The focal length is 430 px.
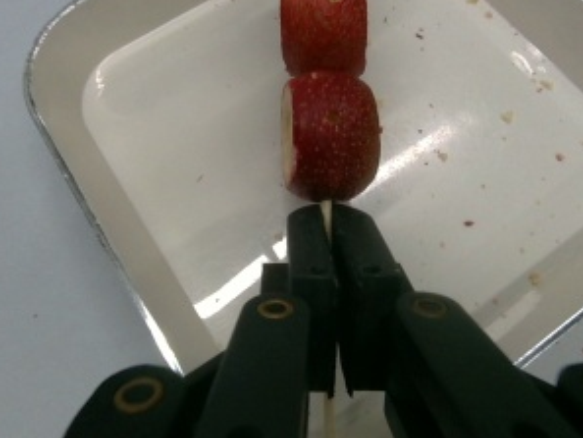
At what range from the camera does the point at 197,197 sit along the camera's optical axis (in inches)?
4.86

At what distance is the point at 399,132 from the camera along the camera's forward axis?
129mm

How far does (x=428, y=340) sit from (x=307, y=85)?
0.056 meters

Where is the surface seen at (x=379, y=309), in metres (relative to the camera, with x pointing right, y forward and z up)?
(0.015, 0.075, -0.016)

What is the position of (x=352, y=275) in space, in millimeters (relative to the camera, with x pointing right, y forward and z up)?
(11, 77, -10)

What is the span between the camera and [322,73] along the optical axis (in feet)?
0.302

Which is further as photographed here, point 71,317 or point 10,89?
point 10,89

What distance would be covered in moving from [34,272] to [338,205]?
89mm

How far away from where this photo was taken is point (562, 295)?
0.114 meters

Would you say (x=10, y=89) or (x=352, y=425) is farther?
(x=10, y=89)

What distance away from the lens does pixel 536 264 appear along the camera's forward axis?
0.118m

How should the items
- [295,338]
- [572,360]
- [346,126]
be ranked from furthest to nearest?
[572,360]
[346,126]
[295,338]

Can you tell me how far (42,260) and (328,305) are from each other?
0.296 ft

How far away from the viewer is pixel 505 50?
0.454ft

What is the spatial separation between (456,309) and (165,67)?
0.378 ft

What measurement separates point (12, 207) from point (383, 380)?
11.7 centimetres

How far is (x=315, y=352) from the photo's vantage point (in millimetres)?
74

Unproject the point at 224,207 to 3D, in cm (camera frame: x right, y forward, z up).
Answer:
(-1.9, 12.2, 0.3)

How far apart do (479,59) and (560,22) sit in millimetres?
24

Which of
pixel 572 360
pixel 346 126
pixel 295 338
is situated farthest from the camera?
pixel 572 360

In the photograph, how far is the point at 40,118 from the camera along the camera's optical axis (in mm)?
113

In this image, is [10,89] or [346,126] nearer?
[346,126]

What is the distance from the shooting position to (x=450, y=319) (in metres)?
0.067
